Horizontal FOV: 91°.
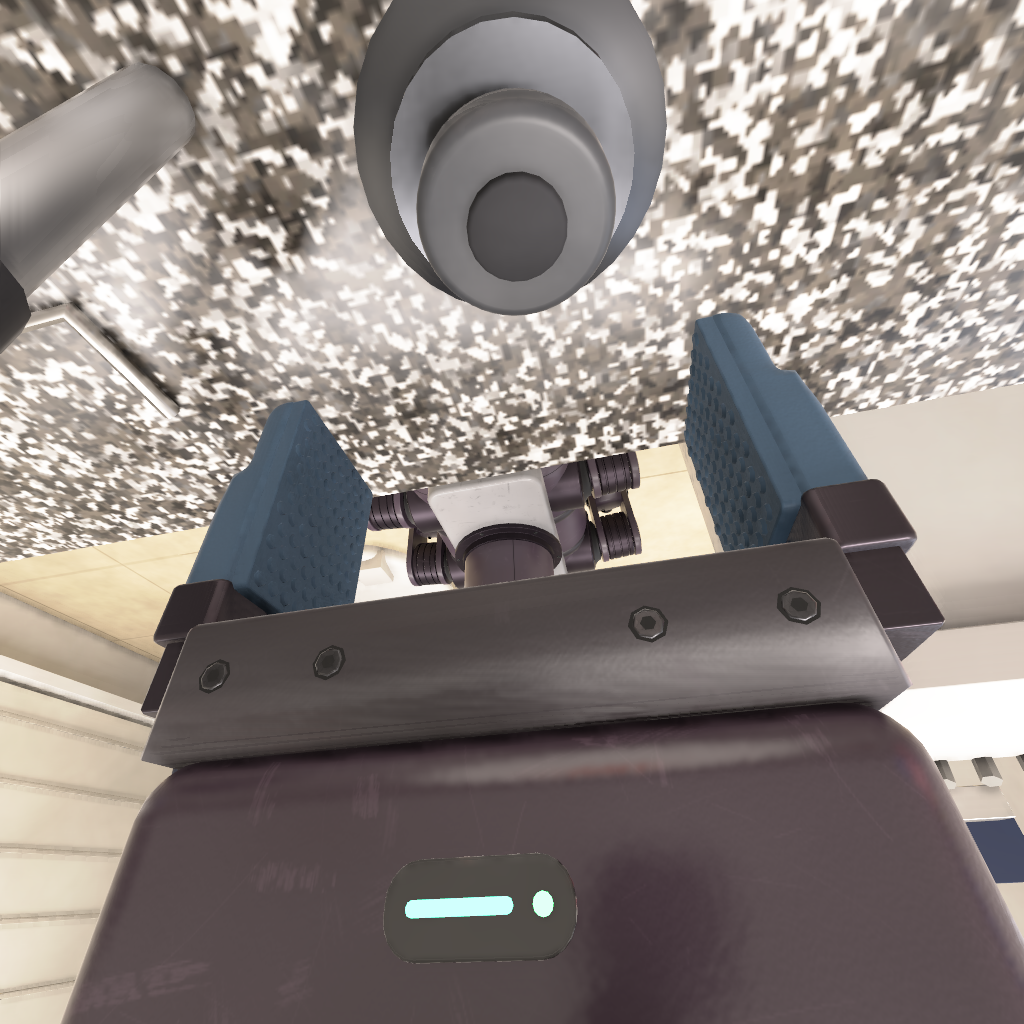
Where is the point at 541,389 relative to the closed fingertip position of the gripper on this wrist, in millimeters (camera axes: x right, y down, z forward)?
(15, -35, 110)

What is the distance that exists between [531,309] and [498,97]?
5.3 centimetres

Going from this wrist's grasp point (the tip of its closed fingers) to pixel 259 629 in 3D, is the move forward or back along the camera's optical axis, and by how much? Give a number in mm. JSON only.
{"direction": "back", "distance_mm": 55}

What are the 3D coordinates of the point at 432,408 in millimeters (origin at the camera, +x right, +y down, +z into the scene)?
(-39, -51, 246)

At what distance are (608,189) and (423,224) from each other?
0.166ft

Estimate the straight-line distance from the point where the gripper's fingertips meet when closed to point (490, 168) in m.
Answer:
0.06

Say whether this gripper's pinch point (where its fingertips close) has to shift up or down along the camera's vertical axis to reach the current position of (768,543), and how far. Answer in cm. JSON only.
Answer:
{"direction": "down", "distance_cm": 2.9}

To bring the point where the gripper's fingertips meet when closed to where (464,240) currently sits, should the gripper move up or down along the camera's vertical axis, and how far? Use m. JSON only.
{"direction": "up", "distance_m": 0.053}

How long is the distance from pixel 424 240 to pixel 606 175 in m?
0.05

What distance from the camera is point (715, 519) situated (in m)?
0.12

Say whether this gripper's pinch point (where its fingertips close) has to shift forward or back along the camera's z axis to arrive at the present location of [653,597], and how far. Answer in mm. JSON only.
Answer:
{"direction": "back", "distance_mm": 65}

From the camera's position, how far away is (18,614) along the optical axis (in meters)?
2.17

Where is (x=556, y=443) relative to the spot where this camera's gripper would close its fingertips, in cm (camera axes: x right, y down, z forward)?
(2.5, -1.3, 14.0)

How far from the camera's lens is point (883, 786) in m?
0.05

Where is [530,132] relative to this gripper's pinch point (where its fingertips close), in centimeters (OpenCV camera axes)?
(0.6, -6.8, -0.8)

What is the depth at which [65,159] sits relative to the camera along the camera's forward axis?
10.7cm

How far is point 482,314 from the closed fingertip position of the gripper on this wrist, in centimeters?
9.8

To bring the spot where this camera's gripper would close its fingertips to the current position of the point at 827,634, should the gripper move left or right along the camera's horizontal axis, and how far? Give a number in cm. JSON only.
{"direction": "right", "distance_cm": 3.7}

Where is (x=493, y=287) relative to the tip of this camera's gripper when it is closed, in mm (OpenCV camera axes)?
(-5, -45, 22)

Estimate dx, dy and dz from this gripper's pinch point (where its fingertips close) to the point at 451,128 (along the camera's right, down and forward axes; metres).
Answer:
(-0.014, -0.070, -0.008)
